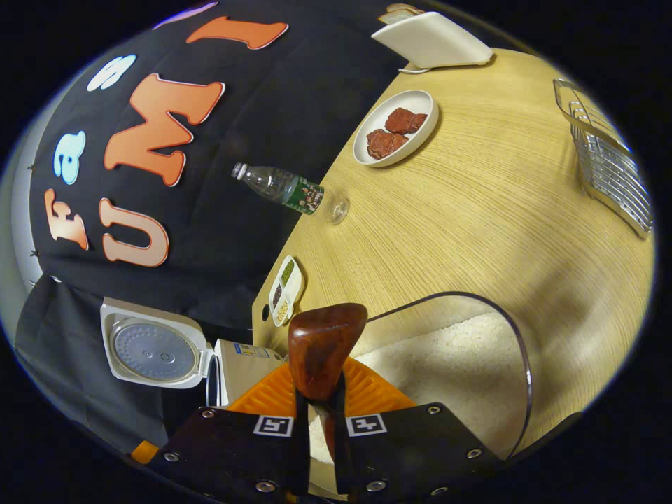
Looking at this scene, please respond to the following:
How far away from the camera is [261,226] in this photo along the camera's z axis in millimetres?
710

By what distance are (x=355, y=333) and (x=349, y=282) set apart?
10.42 inches

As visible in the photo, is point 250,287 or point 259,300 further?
point 250,287

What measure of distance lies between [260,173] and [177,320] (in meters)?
0.352

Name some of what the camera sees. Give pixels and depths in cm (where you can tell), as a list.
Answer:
- rice container (463, 363)
- spoon handle (322, 350): 8.2 cm
- wooden table (463, 230): 20.8 cm
- cooker (232, 360): 29.3 cm
- wire chopstick holder (610, 164)

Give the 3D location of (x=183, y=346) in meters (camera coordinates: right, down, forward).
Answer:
(-0.323, 0.230, 0.359)

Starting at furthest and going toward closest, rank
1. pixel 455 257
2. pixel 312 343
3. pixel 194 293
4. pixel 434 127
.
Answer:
1. pixel 194 293
2. pixel 434 127
3. pixel 455 257
4. pixel 312 343

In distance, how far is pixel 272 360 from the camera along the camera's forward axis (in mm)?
349

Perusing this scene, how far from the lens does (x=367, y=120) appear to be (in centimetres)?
41.4

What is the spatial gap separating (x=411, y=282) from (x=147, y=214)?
2.557ft

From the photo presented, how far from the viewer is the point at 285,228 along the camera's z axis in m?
0.743

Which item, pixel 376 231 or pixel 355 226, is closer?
pixel 376 231

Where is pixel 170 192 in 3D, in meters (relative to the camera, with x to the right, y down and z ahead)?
(-0.499, -0.211, 0.525)

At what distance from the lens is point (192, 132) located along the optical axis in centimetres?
43.6

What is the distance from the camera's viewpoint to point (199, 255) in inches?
27.63

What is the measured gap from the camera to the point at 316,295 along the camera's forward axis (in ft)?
1.393

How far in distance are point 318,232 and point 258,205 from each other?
26.9cm

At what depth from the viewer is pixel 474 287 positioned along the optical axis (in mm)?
177
